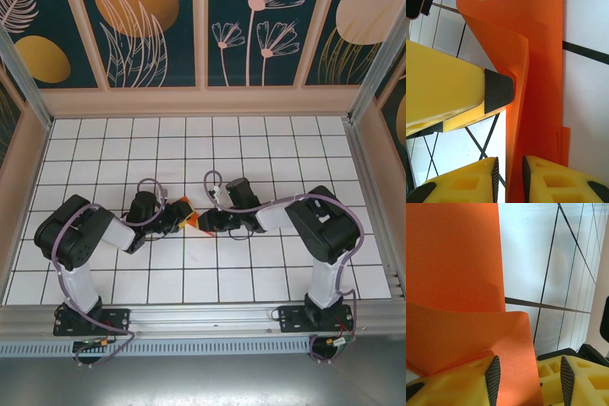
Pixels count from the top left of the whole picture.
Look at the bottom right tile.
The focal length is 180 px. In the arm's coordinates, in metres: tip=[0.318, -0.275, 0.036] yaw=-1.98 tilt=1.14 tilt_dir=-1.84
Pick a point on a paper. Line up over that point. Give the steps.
Paper: at (443, 279)
Where the gripper would land: (511, 358)
Error right in the image ≈ -0.023 m
Error up in the image ≈ 0.047 m
Image right, in the arm's axes = (cos(yaw), sin(yaw)) = (cos(-1.98), sin(-1.98)) = (-0.398, -0.917)
Image up, in the arm's axes = (-sin(yaw), cos(yaw)) = (0.917, -0.398)
Move = error right × image right + error up × image up = -0.023 × (-0.398, -0.917) + 0.047 × (0.917, -0.398) = (0.052, 0.002) m
New position = tip + move = (0.318, -0.275) + (0.052, 0.002) = (0.370, -0.273) m
Length of the move = √(0.052² + 0.002²) = 0.052 m
Lined up before moving (within 0.02 m)? 0.052 ≥ 0.02, so no
